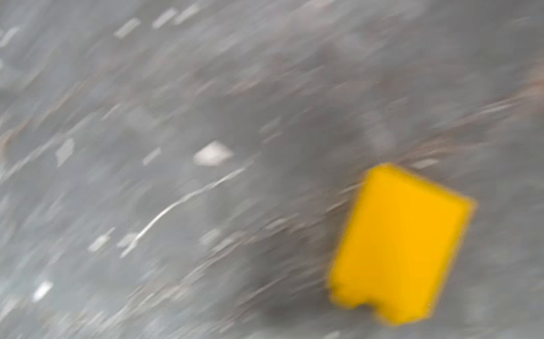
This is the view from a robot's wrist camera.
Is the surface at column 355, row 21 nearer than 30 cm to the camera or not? yes
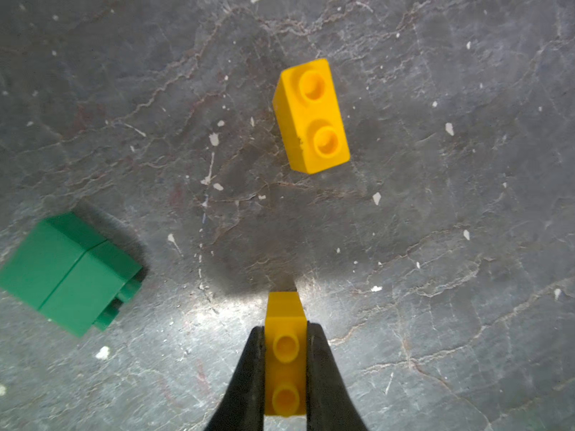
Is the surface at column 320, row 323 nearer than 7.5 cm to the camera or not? no
